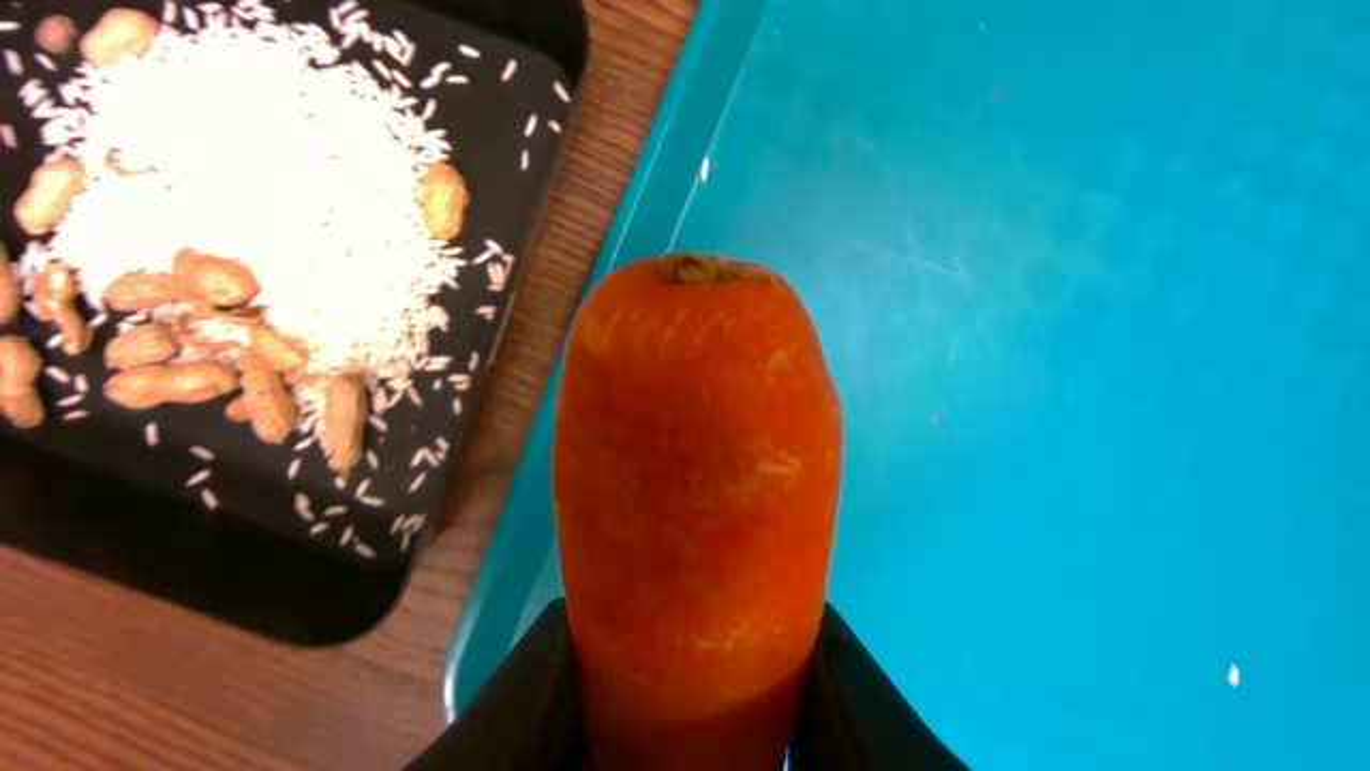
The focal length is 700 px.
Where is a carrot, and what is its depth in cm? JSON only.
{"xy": [696, 457], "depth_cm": 6.6}
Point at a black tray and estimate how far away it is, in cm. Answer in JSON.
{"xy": [101, 510], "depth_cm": 20.3}
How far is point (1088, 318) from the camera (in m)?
0.21
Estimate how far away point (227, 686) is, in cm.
22.3
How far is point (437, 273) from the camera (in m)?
0.21
